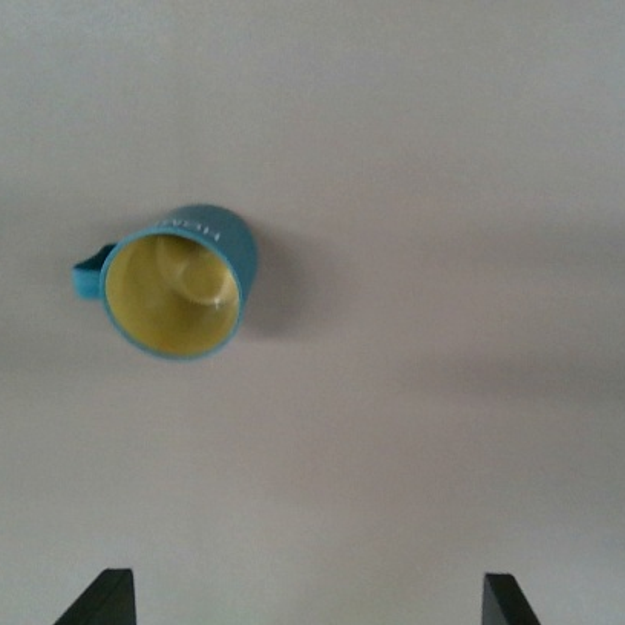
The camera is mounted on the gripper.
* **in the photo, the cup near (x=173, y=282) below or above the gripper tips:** Above
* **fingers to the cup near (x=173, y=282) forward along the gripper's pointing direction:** 29.2 cm
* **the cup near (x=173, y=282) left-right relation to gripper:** Left
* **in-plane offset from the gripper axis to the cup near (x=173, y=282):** Left: 12.0 cm and up: 9.2 cm
